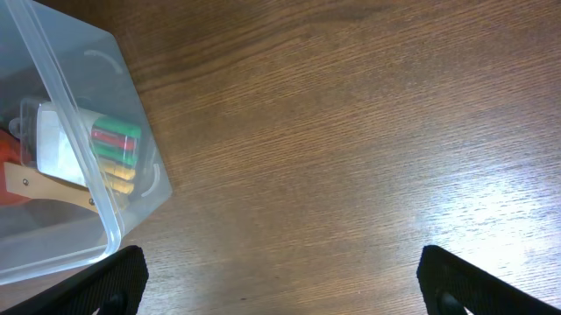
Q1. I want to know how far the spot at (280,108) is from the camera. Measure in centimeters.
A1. about 25.2 cm

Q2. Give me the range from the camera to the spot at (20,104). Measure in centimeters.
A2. about 26.7 cm

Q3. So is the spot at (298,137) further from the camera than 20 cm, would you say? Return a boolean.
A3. true

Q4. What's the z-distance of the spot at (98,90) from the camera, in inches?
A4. about 8.3 in

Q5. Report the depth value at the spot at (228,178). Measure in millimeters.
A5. about 273 mm

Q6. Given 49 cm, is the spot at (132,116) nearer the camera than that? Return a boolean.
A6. true

